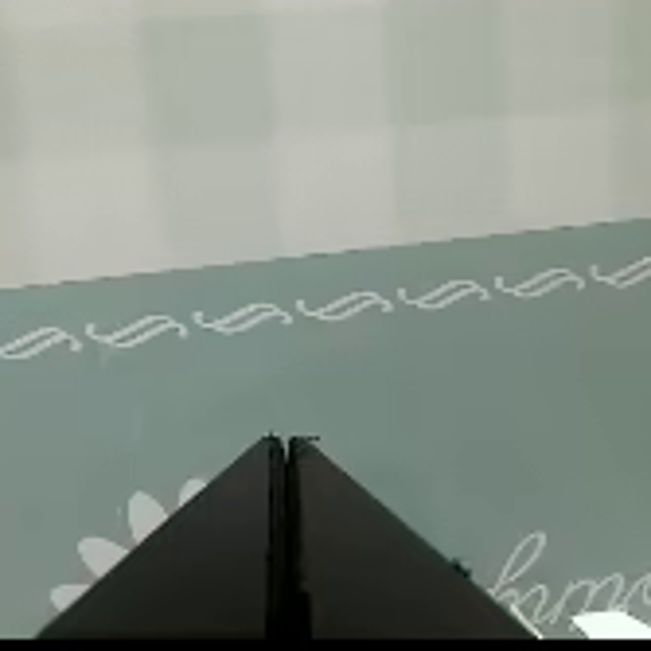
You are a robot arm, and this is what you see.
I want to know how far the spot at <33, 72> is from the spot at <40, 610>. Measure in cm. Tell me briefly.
Roughly 18.0 cm in a straight line.
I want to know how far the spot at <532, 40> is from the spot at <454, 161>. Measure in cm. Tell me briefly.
Roughly 4.8 cm in a straight line.
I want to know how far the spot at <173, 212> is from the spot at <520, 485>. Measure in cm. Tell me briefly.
Roughly 16.0 cm in a straight line.
